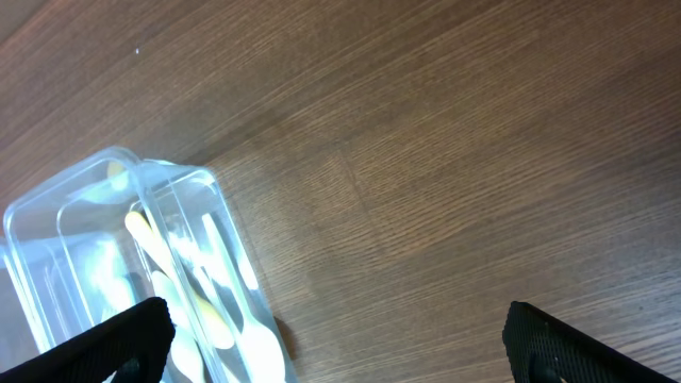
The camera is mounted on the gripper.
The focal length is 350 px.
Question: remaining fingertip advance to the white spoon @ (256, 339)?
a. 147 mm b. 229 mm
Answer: a. 147 mm

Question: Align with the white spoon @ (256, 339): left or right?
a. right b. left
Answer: b. left

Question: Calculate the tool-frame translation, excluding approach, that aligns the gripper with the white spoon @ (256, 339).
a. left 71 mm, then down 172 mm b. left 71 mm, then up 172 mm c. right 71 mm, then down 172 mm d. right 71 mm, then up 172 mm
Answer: a. left 71 mm, then down 172 mm

